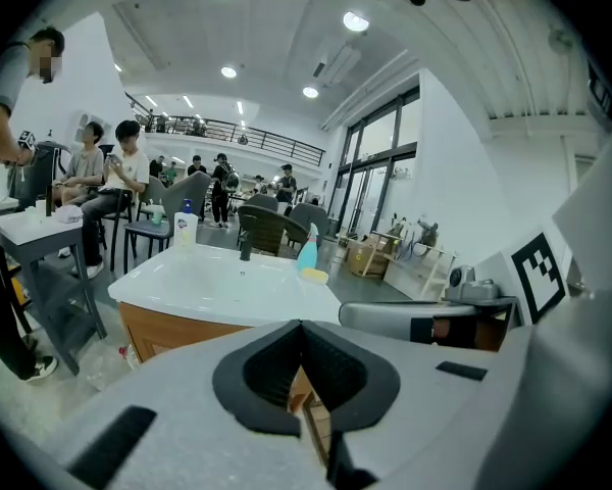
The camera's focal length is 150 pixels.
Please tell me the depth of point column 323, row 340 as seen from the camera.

Close to 0.07 m.

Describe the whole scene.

A gripper's dark jaws are in the foreground, facing a white sink top on a brown wooden base with a few bottles on it. Behind it is a large white room with chairs, tall dark-framed windows and an upper level with a railing. Several people are sitting or standing on the left and in the background.

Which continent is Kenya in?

Africa

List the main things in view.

Gripper, sink, faucet, bottles, chairs, people, small table, windows, railing, ceiling lights

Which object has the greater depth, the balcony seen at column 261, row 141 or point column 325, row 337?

The more distant is the balcony seen at column 261, row 141.

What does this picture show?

It shows a wide-angle view past a gripper's dark jaws toward a white sink in a large, bright room with people in the background.

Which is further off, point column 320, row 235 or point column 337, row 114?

Point column 337, row 114 sits farther back.

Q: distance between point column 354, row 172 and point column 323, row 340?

Straight line: 5.25 m.

